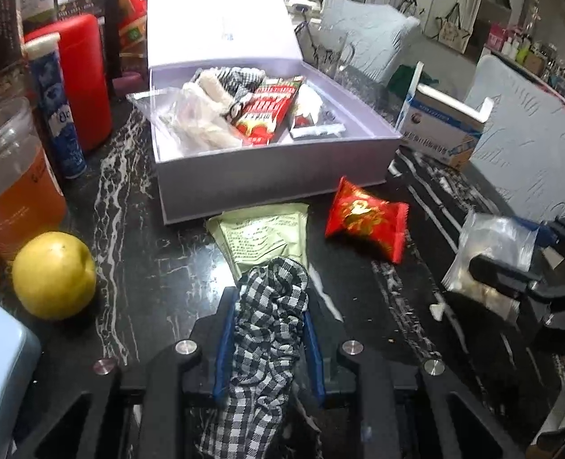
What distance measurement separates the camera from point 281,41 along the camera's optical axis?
0.342 meters

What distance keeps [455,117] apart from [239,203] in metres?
0.304

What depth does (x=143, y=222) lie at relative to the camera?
0.652ft

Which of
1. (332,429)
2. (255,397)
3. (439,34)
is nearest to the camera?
(255,397)

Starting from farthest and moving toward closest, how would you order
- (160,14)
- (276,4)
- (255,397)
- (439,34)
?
1. (439,34)
2. (276,4)
3. (160,14)
4. (255,397)

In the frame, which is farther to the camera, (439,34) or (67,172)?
(439,34)

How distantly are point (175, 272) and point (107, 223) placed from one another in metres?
0.078

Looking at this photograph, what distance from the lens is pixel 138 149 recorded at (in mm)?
258

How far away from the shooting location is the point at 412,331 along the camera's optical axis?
0.571ft

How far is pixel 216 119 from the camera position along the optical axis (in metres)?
0.215

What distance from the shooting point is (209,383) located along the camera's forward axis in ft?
0.219

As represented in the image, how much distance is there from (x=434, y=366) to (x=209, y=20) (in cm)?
44.2

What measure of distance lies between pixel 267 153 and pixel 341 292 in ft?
0.367

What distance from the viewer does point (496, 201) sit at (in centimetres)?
31.5

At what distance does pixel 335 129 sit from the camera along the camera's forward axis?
307 millimetres

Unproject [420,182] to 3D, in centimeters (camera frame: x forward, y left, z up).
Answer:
(29.7, -16.6, 5.5)

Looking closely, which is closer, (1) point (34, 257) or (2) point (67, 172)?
(1) point (34, 257)

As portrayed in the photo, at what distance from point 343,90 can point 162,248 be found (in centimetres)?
26.7

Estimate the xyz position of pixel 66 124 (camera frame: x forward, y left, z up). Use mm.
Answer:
(178, 194, 95)

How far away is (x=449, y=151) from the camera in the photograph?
32.6 cm

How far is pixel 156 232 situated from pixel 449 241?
0.882 ft

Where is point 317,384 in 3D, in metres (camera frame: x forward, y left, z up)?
(0.070, -0.011, -0.044)

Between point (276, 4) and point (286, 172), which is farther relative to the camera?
point (276, 4)
